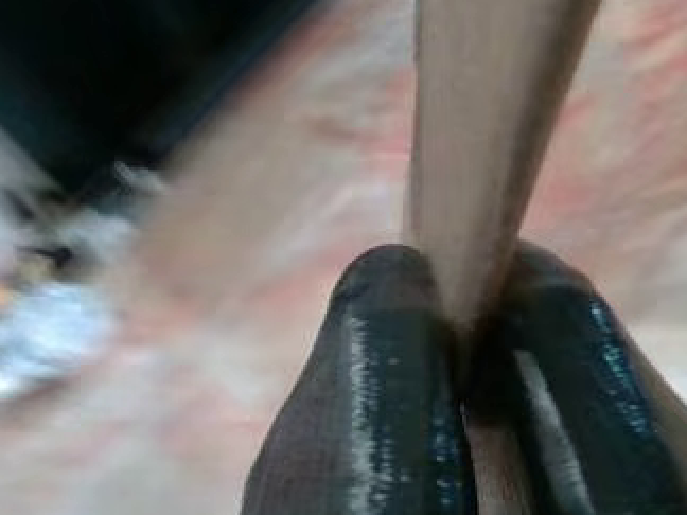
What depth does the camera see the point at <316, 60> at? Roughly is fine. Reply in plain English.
It's about 0.80 meters away.

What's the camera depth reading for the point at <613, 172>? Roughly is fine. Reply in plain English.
Depth: 0.28 meters.

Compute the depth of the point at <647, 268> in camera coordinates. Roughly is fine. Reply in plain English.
That's 0.23 meters.

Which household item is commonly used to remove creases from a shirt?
A clothes iron

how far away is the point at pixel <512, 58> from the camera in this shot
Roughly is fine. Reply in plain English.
About 0.06 meters from the camera.

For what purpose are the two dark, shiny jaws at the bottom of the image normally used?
Grasping and holding objects

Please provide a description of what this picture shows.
Two dark gripper fingers hold a flat, light brown strip above a blurred surface patterned in pale and reddish tones, with a large black object at the upper left and a shiny silvery item at the left edge.

